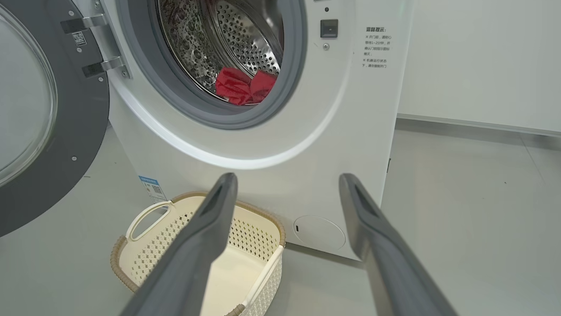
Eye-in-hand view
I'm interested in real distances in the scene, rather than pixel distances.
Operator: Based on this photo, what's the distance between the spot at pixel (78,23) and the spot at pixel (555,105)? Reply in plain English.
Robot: Approximately 120.3 cm.
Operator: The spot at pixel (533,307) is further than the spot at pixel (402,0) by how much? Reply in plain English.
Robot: Close to 16.1 cm.
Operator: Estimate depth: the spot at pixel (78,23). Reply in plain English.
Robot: About 41.3 cm.
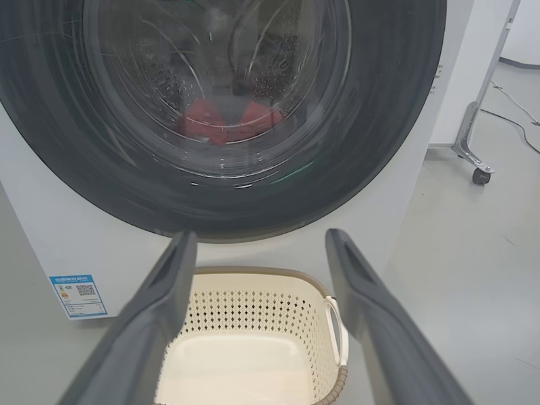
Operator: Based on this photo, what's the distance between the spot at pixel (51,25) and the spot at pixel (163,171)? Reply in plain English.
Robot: Approximately 19.0 cm.
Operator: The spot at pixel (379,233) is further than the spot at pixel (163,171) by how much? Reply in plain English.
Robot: Close to 12.8 cm.
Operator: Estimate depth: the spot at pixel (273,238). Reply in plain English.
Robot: About 52.4 cm.
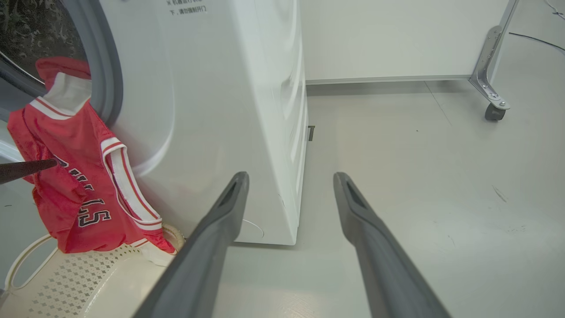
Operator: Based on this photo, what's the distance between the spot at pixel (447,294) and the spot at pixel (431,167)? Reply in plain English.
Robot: Approximately 31.6 cm.
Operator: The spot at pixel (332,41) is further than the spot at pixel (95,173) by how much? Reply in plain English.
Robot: Close to 37.6 cm.
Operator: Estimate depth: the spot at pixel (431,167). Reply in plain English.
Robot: About 55.1 cm.
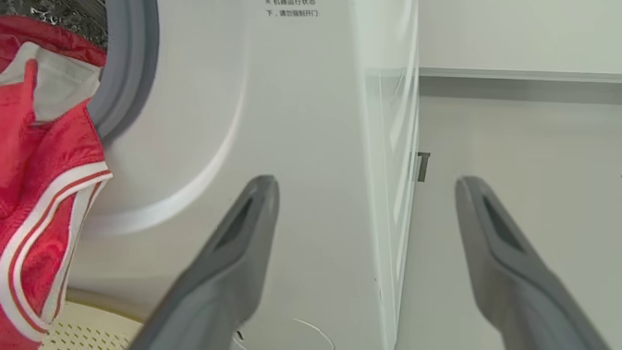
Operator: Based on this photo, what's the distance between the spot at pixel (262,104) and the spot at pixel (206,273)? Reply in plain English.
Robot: Approximately 21.2 cm.
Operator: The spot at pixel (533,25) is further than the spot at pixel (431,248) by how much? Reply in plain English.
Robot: Close to 14.5 cm.
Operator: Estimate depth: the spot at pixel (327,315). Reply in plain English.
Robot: About 42.1 cm.
